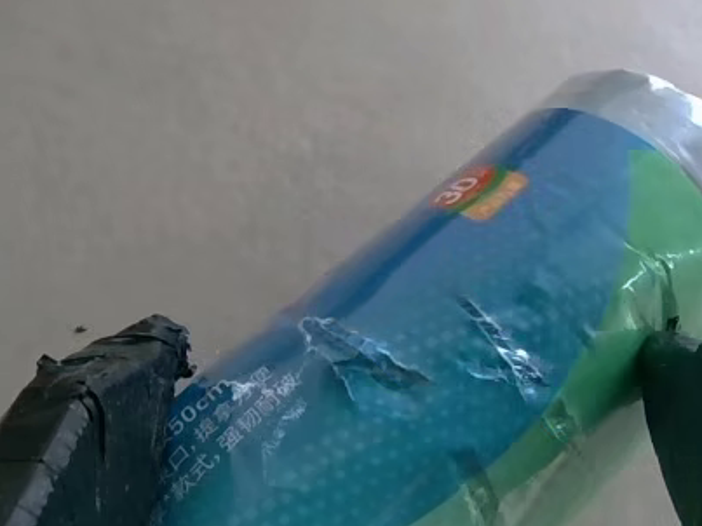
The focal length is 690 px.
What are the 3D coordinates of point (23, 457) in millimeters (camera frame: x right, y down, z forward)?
(-31, 18, 62)

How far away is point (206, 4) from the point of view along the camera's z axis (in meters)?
0.161

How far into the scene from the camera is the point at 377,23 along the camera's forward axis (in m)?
0.166

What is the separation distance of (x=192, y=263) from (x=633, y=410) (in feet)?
0.279

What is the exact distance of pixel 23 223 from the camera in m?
0.135

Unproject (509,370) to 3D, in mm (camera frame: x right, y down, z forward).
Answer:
(21, 14, 90)

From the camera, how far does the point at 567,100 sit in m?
0.121

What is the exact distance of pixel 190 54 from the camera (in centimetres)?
15.5

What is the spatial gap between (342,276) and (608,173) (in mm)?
44

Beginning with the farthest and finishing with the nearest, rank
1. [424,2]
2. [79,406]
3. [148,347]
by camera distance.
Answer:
[424,2] → [148,347] → [79,406]

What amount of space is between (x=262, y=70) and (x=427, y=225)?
7.2 centimetres

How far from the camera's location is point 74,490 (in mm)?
64

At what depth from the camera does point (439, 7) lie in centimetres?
17.0

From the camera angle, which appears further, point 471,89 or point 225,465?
point 471,89

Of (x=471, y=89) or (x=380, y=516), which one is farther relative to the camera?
(x=471, y=89)

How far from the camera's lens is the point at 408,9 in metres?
0.168

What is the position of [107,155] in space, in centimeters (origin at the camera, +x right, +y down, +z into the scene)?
(-5.1, -2.2, 14.3)

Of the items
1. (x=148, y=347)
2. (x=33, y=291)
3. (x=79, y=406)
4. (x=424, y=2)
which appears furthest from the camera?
(x=424, y=2)

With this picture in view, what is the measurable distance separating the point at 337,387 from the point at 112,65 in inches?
3.96

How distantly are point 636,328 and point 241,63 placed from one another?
4.05 inches

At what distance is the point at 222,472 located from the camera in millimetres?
83

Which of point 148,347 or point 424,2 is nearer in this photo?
point 148,347

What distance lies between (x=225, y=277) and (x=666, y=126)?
8.4 cm
